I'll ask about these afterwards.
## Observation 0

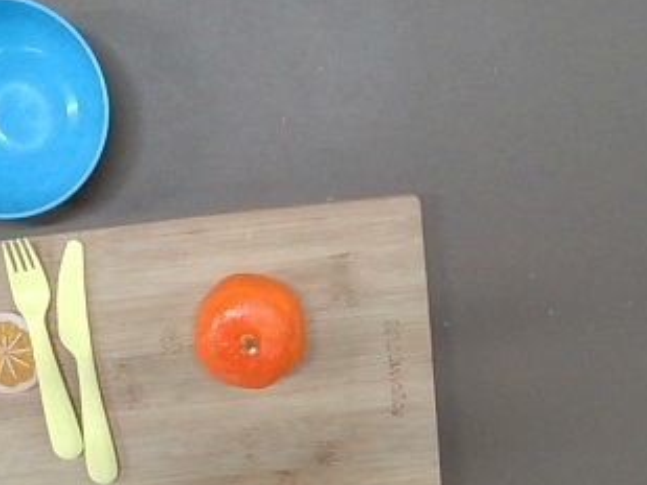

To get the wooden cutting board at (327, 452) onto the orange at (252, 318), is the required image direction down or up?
up
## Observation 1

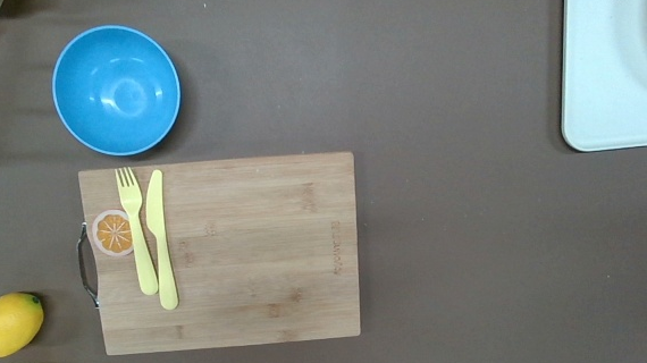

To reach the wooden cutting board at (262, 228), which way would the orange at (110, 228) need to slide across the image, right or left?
right
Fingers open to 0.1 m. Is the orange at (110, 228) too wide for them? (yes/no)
no
